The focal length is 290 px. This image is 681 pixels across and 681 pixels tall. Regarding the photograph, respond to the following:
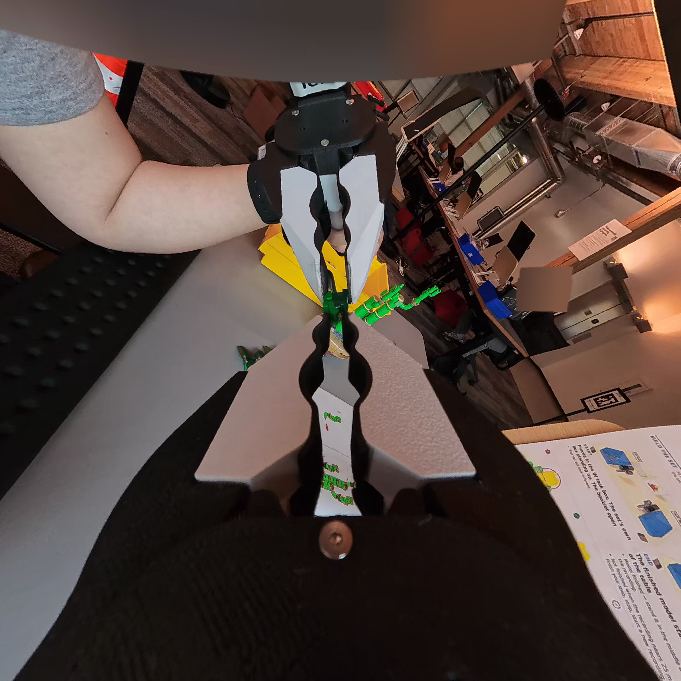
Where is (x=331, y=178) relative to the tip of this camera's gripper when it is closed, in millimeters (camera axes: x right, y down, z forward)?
(-5, -108, 61)

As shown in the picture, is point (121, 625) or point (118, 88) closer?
point (121, 625)

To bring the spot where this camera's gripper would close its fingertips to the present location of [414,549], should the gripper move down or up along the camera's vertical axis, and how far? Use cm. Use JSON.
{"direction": "down", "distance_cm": 4.9}

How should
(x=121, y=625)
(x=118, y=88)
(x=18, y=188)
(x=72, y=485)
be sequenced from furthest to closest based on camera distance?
(x=118, y=88) > (x=18, y=188) > (x=72, y=485) > (x=121, y=625)

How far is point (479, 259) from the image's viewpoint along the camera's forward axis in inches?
114.29

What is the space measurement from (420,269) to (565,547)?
175.84 inches

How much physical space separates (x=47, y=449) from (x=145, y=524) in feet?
0.947

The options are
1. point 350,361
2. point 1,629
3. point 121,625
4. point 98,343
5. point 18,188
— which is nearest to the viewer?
point 121,625

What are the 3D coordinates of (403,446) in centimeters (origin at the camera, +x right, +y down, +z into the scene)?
(1.6, 2.6, 7.1)

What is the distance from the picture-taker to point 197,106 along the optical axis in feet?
6.939

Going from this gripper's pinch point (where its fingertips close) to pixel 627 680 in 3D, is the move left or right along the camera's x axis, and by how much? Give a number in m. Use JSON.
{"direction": "right", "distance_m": 0.041}

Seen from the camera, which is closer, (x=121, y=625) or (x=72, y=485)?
(x=121, y=625)

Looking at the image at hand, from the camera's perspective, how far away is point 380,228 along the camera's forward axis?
0.179 metres

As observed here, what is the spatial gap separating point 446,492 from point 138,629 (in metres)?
0.056

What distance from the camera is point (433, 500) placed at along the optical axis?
60 mm

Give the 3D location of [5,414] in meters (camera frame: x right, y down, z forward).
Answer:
(-0.261, 0.058, 0.222)

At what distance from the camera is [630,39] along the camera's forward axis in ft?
12.300

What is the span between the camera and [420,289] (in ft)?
11.703

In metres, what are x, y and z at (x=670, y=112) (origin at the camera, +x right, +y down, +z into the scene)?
(4.449, -3.080, 3.856)

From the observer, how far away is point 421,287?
3578mm

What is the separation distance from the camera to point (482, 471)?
6.5 centimetres

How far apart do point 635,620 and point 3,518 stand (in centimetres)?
59.4

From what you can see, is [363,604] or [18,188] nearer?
[363,604]

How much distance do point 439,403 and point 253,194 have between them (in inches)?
12.49

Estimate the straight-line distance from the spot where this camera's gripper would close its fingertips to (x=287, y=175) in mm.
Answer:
110

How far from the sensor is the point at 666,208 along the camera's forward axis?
101.85 inches

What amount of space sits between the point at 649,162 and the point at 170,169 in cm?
526.1
